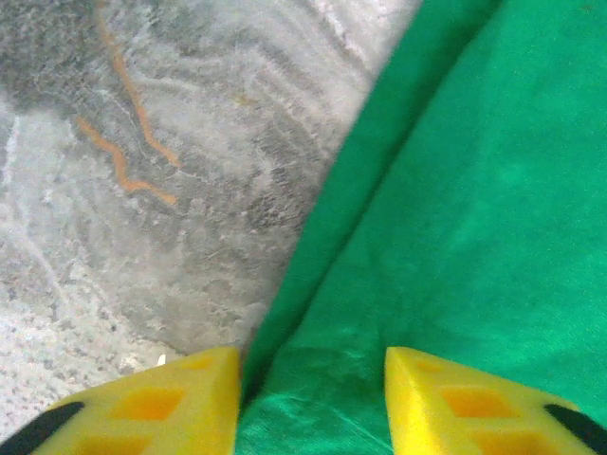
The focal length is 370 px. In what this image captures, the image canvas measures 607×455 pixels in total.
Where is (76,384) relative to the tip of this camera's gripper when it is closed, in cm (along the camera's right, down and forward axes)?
(-6.0, 0.4, 0.0)

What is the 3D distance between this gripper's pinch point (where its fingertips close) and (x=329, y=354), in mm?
7

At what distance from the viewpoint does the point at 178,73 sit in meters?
0.082

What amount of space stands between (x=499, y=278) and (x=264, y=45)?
0.076 metres

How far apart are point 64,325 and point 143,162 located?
4.5 centimetres

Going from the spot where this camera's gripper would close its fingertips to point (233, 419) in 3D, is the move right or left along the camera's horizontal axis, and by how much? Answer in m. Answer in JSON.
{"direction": "left", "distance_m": 0.018}

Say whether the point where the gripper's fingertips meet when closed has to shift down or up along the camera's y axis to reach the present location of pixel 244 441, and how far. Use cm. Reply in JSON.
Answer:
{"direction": "down", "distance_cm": 1.8}

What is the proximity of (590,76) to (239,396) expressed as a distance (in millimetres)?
109

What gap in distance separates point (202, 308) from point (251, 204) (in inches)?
1.12

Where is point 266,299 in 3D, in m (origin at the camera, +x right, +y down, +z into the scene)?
(-0.010, 0.017, 0.091)

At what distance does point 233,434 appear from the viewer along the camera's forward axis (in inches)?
3.35

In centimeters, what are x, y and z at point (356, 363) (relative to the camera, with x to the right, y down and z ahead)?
(1.2, 3.3, 9.0)

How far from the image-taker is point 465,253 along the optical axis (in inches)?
3.43

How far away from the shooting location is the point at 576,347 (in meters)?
0.090

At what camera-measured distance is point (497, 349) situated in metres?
0.091

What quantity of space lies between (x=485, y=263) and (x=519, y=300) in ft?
0.042

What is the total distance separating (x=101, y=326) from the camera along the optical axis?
0.091m

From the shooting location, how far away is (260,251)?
0.089 metres

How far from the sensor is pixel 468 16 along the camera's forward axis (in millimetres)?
80

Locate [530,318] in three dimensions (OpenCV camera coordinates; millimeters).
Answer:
(54, 22, 89)

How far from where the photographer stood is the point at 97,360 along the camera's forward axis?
3.63 inches

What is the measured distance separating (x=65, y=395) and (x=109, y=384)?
0.035 metres
